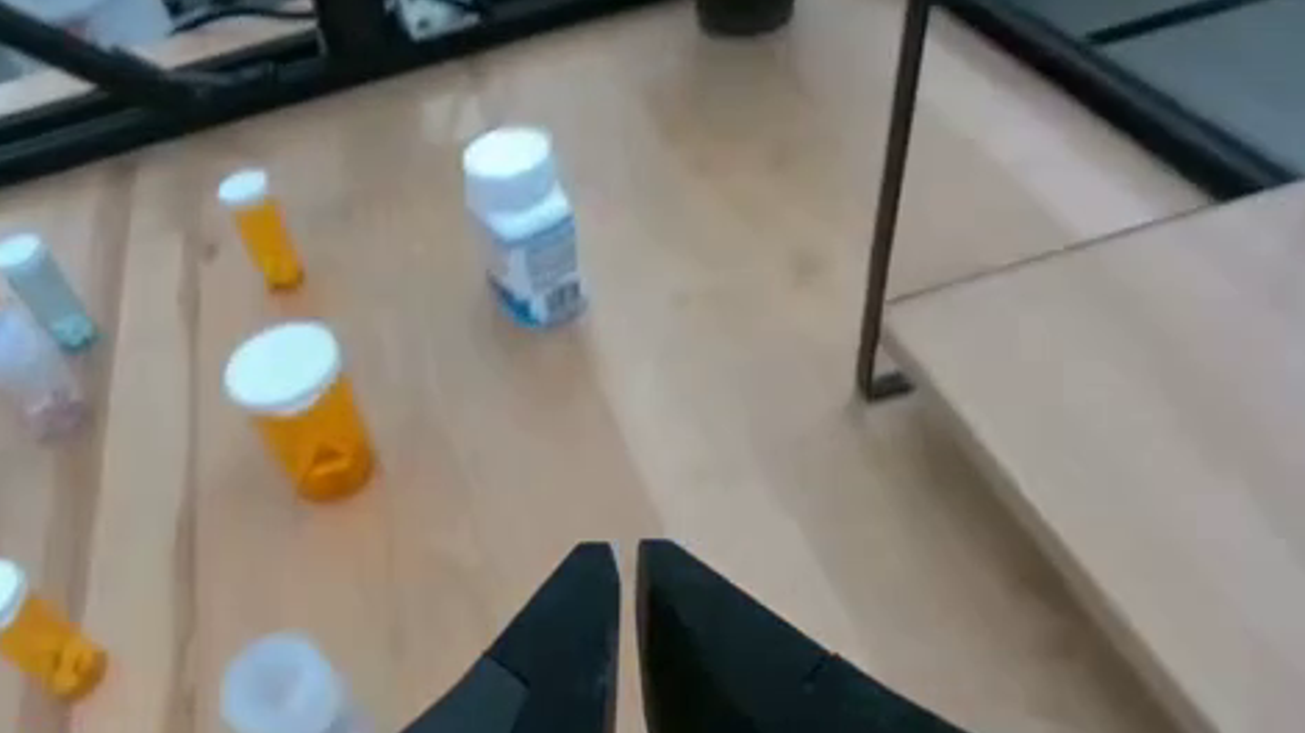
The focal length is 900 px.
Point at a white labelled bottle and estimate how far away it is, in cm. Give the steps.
Location: (523, 226)
Edge pixels: (498, 128), (552, 323)
Size in the image = √((552 − 498)² + (323 − 128)²) = 202 px
Actual size ≈ 9.2 cm
Distance from the camera = focal length × actual size ÷ size in the image = 900 × 9.2 ÷ 202 = 41.0 cm
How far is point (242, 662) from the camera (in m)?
0.267
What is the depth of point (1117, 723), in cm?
27.1
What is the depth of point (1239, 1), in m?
2.105
